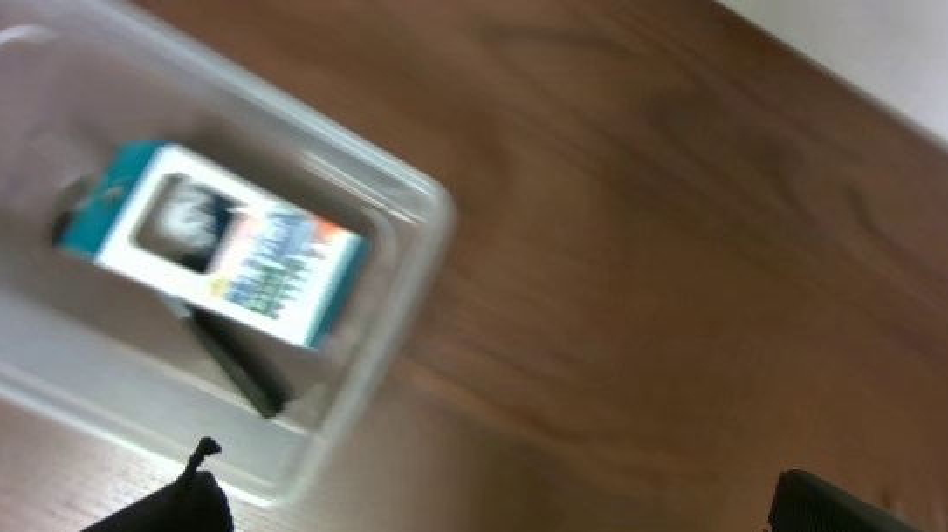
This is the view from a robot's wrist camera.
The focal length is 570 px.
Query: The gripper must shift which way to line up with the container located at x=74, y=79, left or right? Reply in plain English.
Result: Relative to the gripper, the container located at x=74, y=79 is on the left.
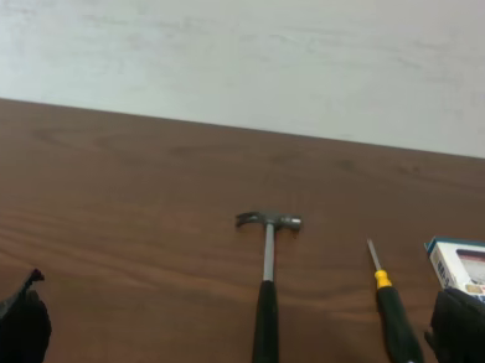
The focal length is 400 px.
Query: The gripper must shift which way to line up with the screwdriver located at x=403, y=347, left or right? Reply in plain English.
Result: Relative to the gripper, the screwdriver located at x=403, y=347 is on the right.
